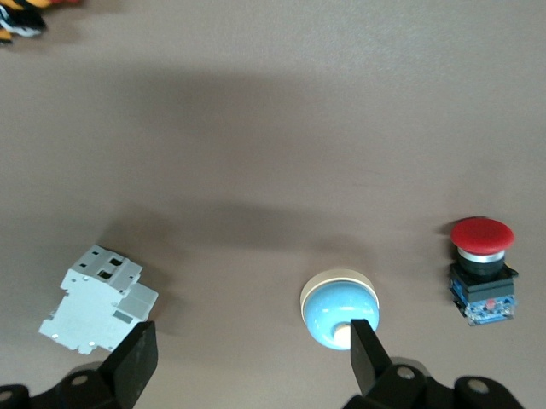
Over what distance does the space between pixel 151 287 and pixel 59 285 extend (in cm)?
8.1

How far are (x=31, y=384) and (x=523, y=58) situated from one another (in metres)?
0.502

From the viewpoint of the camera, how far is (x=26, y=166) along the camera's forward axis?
0.788ft

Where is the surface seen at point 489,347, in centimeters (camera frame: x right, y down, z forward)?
(19.4, 12.8, 29.5)

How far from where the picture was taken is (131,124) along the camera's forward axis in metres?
0.226

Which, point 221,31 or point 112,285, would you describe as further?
point 112,285

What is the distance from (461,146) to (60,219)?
302mm

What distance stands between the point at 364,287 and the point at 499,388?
16.4cm

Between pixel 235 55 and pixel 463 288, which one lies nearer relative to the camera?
pixel 235 55

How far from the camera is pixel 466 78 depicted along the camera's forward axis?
208mm

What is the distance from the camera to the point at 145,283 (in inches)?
10.97

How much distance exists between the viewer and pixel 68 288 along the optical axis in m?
0.240

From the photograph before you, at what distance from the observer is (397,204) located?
0.799ft

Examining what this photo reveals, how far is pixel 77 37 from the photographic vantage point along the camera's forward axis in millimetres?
205

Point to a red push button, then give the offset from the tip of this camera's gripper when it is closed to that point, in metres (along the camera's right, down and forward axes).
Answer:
(484, 269), offset (0.158, -0.015, 0.066)

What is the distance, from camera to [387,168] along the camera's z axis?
0.233 metres

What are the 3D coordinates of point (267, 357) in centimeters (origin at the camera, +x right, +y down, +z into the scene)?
(-0.7, 14.2, 30.8)

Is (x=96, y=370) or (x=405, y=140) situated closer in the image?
(x=96, y=370)
